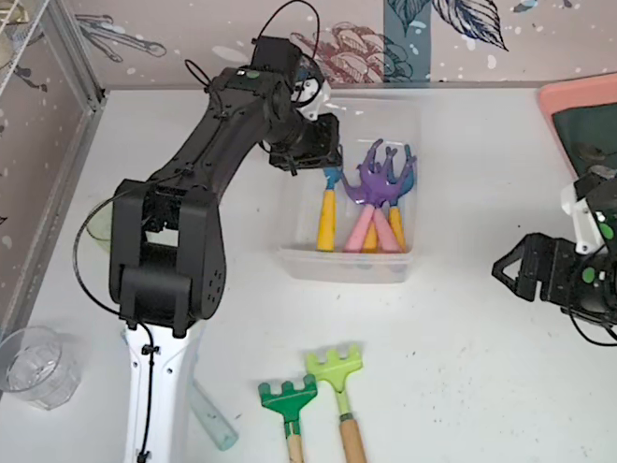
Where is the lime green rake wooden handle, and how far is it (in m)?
(337, 368), 0.903 m
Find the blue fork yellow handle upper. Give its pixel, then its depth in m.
(398, 191), 1.052 m
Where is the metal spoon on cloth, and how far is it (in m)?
(598, 170), 1.089 m
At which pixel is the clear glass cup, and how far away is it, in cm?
(36, 364), 89.5 cm
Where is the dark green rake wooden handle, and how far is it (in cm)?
(290, 402), 86.9 cm
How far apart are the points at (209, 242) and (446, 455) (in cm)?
43.0
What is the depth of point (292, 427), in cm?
83.5
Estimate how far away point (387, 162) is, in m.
1.073
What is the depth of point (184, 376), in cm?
64.4
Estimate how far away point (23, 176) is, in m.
1.161
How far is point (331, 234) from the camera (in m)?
0.957
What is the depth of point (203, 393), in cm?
88.0
